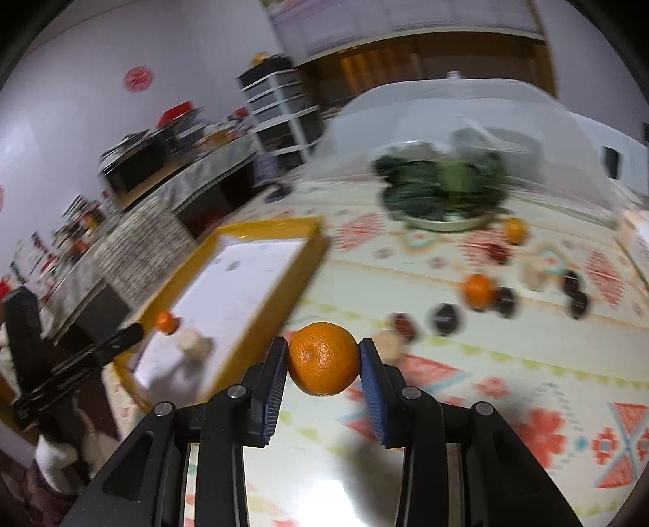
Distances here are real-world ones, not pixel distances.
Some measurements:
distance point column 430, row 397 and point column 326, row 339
5.5 cm
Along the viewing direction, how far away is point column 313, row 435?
17.5 cm
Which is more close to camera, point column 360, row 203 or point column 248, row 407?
Point column 248, row 407
